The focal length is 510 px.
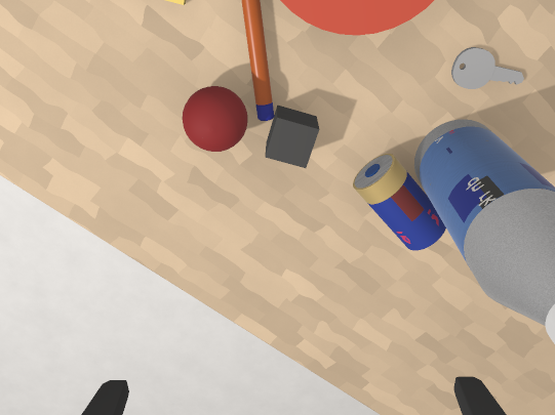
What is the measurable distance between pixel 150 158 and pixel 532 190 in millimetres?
233

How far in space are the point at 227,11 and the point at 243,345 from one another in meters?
1.14

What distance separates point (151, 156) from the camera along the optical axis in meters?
0.34

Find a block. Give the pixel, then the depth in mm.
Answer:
(291,136), 307 mm

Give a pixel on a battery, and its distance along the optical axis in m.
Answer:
(399, 202), 0.320 m

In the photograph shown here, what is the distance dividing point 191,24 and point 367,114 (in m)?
0.12

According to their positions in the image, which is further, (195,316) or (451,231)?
(195,316)

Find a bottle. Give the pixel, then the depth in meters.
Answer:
[519, 236], 0.217 meters

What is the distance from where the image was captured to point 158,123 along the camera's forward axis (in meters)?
0.33

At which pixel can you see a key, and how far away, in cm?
(480, 70), 31.0 cm

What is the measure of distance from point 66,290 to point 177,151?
3.439 feet

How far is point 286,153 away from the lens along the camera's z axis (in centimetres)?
31.2

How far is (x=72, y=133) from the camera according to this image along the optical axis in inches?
13.19

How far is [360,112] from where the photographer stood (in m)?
0.33

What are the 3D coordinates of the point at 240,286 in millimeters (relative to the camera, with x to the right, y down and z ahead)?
(-28, 61, 392)

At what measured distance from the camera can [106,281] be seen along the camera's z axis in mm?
1239

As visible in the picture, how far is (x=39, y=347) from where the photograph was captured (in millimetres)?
1340

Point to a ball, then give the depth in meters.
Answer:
[214, 119], 0.289 meters

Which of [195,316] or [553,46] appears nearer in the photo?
[553,46]

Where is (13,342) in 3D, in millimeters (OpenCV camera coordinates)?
(-691, 355, 1333)

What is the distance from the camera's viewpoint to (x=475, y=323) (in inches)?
16.00

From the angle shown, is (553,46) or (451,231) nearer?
(451,231)

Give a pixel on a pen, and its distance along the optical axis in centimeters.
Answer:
[254,35], 29.4 centimeters
